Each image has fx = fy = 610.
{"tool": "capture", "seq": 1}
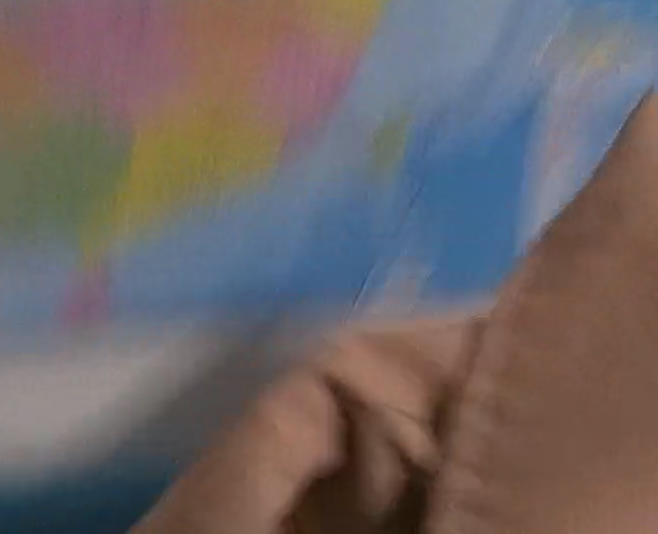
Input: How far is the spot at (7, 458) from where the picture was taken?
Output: 33cm
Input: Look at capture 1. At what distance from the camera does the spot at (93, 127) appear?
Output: 28cm
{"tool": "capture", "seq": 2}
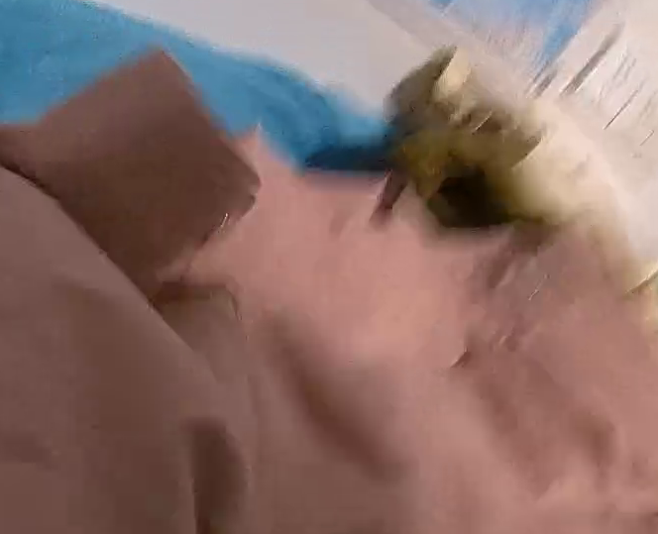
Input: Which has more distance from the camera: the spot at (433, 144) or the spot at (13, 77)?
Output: the spot at (433, 144)
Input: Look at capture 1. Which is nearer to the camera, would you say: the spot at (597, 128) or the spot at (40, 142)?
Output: the spot at (40, 142)
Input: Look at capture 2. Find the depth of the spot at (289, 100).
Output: 43cm
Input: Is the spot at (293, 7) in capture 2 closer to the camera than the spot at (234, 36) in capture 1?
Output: no
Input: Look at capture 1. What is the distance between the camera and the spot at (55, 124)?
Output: 27cm
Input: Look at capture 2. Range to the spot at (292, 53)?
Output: 42cm
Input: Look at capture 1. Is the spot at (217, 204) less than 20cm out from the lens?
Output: no
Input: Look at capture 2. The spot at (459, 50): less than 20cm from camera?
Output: no
